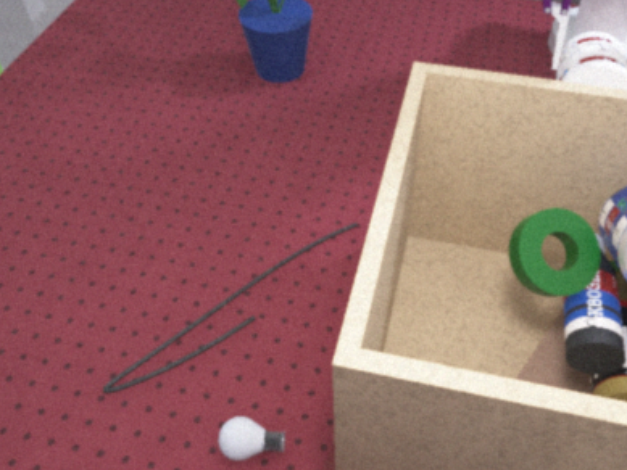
Query: How far is the spot at pixel x=548, y=213 located from the bulb located at x=249, y=438? (in m) Use a full sentence.
Result: The segment joining the spot at pixel x=548, y=213 and the bulb located at x=249, y=438 has a length of 0.31 metres.
Query: Depth estimate for the bulb located at x=249, y=438, please. (in m) Answer in a sentence.
Result: The camera's distance to the bulb located at x=249, y=438 comes out to 0.53 metres.
Query: Give me the direct distance from the spot at pixel x=460, y=95 to the spot at pixel x=556, y=258. (in m) Use a full sentence.
Result: The actual distance between the spot at pixel x=460, y=95 and the spot at pixel x=556, y=258 is close to 0.23 metres.
Query: How far is the spot at pixel x=579, y=263 away from the spot at pixel x=613, y=10? (in m) Use a full sentence.
Result: Measured point to point, the spot at pixel x=579, y=263 and the spot at pixel x=613, y=10 are 0.51 metres apart.
Query: what is distance of the spot at pixel x=131, y=100 to the camera
(in m) Use a full sentence.
Result: The camera depth at the spot at pixel x=131, y=100 is 0.88 metres.
Query: For the log: distance between the spot at pixel x=555, y=266 and the spot at pixel x=131, y=100? (in m) Use a full sentence.
Result: distance from the spot at pixel x=555, y=266 to the spot at pixel x=131, y=100 is roughly 0.59 metres
Query: Can you tell how far the spot at pixel x=579, y=263 is from the camera? (in m) Tell me briefly.
Result: The spot at pixel x=579, y=263 sits 0.49 metres from the camera.
